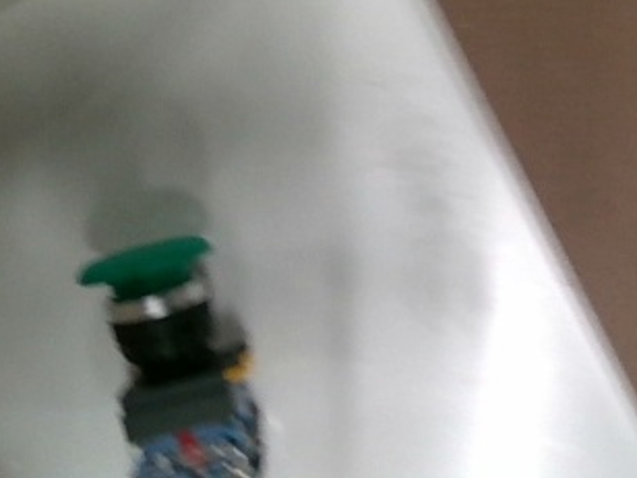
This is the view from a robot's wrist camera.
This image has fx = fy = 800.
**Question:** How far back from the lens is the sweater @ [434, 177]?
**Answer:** not found

**Question:** What distance separates the spot at [327, 46] from the spot at [170, 369]?
**Answer:** 4.7 inches

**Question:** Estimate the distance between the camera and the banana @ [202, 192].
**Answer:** not found

